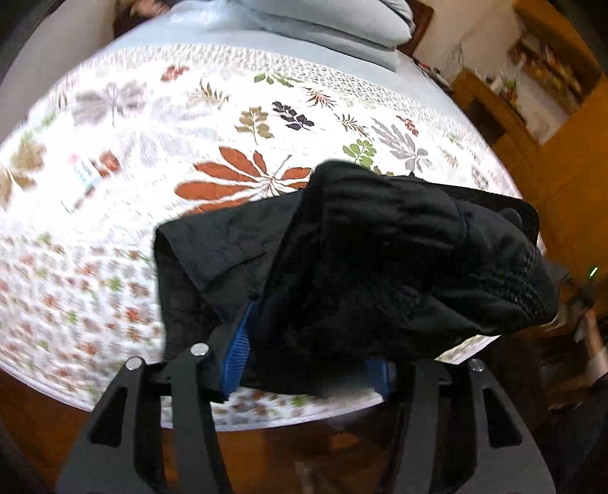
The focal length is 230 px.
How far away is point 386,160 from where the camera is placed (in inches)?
15.04

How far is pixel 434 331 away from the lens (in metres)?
0.082

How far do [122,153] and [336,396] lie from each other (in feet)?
1.122

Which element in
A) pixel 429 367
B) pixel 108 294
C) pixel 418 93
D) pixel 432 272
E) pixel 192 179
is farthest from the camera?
pixel 418 93

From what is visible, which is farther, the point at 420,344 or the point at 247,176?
the point at 247,176

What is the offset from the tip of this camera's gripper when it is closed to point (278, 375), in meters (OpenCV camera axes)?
(-0.018, 0.050, 0.008)

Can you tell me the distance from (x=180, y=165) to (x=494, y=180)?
0.892 metres

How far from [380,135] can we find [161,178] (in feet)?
1.384

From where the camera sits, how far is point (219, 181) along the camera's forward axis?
0.228 meters

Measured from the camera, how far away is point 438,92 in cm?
97.7

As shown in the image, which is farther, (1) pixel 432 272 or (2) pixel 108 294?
(2) pixel 108 294

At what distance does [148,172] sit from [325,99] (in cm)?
40.0

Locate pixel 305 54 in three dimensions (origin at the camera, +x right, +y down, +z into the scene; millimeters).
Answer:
(2, -645, 572)

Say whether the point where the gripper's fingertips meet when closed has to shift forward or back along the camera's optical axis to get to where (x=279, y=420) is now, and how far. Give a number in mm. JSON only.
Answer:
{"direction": "forward", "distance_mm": 24}

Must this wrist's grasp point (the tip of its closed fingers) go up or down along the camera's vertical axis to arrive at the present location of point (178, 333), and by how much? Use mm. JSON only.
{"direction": "down", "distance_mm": 30}

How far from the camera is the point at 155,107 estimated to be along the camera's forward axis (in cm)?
24.7

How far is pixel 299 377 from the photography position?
14.1 centimetres

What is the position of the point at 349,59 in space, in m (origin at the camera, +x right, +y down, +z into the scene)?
(0.175, -0.753, 0.687)

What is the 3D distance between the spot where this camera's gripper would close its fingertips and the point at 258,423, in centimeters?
11.5

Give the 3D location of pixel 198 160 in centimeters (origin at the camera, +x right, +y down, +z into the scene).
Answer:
(-12.0, -10.0, 22.8)

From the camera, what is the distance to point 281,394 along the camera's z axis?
15.6cm

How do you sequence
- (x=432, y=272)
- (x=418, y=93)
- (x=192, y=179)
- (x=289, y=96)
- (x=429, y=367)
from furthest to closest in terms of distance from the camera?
1. (x=418, y=93)
2. (x=289, y=96)
3. (x=192, y=179)
4. (x=432, y=272)
5. (x=429, y=367)

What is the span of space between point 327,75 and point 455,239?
2.154 feet

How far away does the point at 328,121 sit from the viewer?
1.241 feet

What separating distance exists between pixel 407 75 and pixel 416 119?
638mm

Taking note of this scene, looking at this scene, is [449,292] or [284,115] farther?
[284,115]

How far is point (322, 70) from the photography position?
52.9cm
